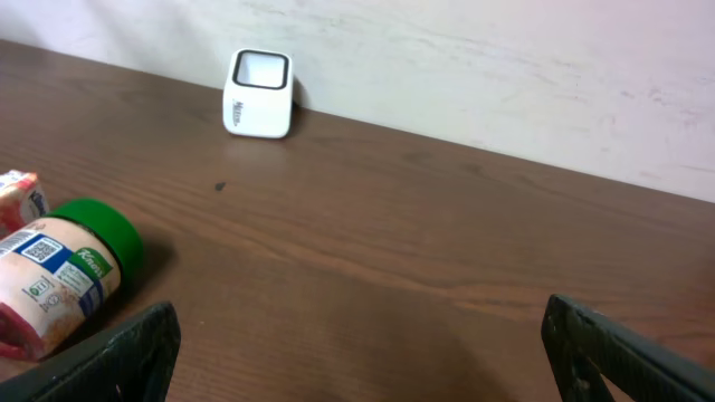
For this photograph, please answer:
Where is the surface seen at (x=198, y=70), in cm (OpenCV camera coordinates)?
(-26.2, -21.7, 60.6)

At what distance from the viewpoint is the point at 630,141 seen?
1.727ft

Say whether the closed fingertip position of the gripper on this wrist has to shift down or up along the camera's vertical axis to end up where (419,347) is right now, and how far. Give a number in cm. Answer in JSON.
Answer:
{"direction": "down", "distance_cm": 7.4}

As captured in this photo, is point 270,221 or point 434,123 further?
point 434,123

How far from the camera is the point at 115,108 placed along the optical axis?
0.498 meters

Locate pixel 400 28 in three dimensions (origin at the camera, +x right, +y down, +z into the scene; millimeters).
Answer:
(65, -242, 510)

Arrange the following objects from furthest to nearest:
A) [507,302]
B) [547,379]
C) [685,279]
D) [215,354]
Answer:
[685,279] > [507,302] > [547,379] > [215,354]

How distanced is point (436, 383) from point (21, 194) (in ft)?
1.074

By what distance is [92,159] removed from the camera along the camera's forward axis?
39.4 cm

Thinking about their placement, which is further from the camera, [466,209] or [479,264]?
[466,209]

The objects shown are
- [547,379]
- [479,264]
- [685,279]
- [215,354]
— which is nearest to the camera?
[215,354]

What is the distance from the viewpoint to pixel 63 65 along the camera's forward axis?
59.3 centimetres

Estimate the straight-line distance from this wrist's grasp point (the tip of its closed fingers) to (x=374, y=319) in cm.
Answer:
19.5

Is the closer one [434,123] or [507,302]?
[507,302]

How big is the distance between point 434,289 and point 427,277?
0.014 meters

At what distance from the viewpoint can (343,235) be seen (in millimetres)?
356

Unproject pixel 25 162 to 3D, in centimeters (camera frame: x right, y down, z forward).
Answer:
(-34.0, -3.8, 37.1)

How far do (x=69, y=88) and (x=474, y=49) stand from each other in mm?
588

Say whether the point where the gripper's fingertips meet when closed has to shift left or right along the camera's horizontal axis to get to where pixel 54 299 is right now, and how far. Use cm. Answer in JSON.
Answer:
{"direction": "left", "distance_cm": 16.5}

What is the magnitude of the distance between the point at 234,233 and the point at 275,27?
36.0cm

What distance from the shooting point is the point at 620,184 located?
553mm

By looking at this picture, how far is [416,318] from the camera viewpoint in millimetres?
286

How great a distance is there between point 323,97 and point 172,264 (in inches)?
14.91

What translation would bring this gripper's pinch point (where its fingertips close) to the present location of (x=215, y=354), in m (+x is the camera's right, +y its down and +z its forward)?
(-0.092, 0.067, 0.143)

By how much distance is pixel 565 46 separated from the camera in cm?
48.0

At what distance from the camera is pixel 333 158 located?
479 millimetres

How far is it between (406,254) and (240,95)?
0.292 metres
